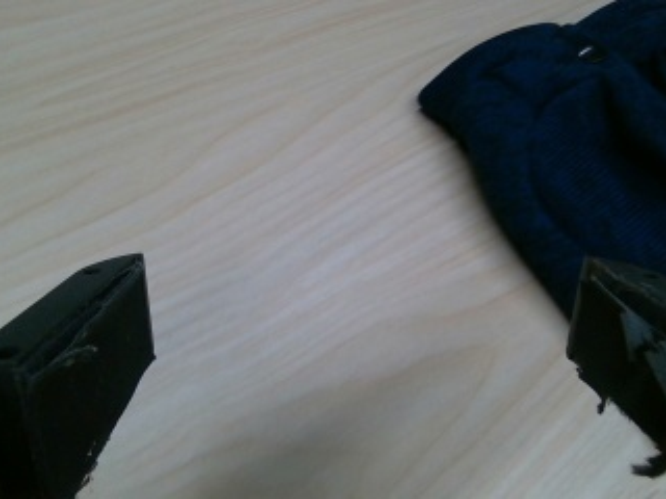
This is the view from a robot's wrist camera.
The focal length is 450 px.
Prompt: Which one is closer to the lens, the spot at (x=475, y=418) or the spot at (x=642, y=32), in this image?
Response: spot at (x=475, y=418)

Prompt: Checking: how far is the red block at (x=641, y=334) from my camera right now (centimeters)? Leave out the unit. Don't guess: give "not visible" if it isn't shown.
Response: not visible

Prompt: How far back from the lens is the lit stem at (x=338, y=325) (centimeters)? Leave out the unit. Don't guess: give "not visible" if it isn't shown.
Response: not visible

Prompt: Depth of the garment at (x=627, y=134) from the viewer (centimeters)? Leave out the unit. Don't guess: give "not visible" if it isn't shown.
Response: 19.1

